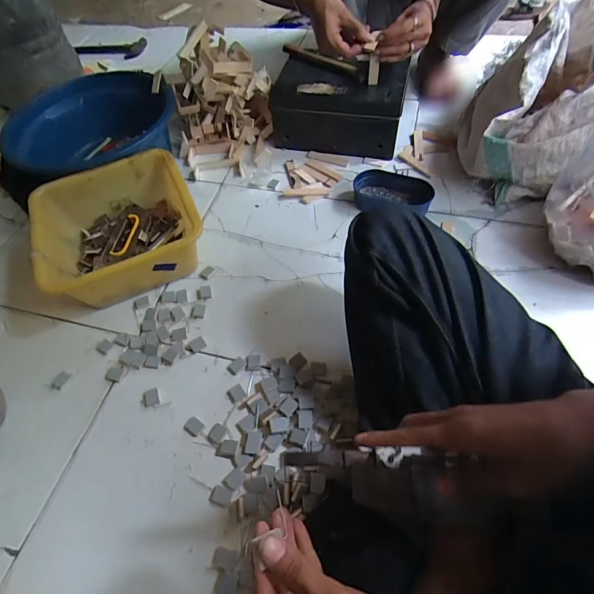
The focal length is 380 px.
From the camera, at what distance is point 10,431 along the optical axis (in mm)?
567

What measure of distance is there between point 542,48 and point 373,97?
316mm

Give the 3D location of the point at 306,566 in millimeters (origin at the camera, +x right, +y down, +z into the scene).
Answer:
(7, 186, 264)

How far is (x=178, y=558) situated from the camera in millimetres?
471

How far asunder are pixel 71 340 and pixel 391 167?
2.369 ft

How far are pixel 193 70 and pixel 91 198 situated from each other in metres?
0.343

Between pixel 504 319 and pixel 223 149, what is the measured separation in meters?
0.740

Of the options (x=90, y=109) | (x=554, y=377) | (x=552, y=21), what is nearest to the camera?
(x=554, y=377)

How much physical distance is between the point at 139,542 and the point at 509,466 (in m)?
0.447

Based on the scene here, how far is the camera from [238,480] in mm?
516

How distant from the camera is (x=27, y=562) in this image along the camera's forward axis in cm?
47.7

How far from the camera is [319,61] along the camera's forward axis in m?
0.828

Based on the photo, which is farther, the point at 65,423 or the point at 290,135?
the point at 290,135

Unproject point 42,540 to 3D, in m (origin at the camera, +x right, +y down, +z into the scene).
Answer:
(-0.328, 0.314, 0.489)

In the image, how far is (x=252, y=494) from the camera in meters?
0.499

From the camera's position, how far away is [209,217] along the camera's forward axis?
79.6 cm

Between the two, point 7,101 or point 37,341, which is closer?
point 37,341

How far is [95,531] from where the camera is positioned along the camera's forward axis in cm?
49.0

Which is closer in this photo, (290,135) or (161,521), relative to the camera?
(161,521)

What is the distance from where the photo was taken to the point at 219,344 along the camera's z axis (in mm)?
632

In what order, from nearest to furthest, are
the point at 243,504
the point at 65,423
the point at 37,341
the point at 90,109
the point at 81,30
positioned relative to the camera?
the point at 243,504
the point at 65,423
the point at 37,341
the point at 90,109
the point at 81,30

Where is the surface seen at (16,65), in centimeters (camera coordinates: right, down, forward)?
(-70.6, -58.2, 94.9)

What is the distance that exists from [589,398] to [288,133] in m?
0.769
